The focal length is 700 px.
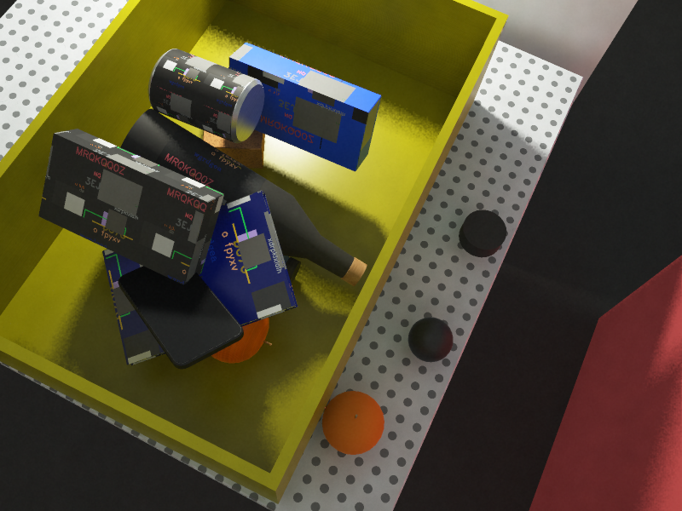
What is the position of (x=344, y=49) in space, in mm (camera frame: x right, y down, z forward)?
(6, -295, 1009)

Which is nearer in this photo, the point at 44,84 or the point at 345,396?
the point at 345,396

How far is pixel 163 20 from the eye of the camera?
880 millimetres

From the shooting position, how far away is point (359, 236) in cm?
89.6

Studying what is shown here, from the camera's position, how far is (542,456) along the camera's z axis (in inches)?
59.07

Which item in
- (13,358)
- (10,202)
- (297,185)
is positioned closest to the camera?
(13,358)

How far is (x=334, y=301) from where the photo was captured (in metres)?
0.859

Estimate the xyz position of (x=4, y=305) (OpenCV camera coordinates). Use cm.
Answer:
(-39.4, 5.8, 82.3)

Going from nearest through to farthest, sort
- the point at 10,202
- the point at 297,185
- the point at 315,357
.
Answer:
1. the point at 10,202
2. the point at 315,357
3. the point at 297,185

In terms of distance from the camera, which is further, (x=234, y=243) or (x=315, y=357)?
(x=315, y=357)

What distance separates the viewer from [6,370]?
149.4cm

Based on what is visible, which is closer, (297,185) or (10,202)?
(10,202)

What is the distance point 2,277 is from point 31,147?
159 mm

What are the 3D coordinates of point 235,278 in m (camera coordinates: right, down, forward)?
(-0.112, 0.024, 0.745)

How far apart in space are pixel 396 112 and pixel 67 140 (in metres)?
0.448

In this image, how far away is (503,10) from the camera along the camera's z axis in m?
1.031

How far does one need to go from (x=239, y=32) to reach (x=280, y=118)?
0.238 meters

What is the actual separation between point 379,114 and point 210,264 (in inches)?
13.95

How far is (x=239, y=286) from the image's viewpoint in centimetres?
74.2

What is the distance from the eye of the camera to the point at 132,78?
0.872 metres

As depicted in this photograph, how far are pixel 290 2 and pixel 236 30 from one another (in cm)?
9.2

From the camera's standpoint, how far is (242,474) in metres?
0.618

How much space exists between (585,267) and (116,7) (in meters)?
1.192
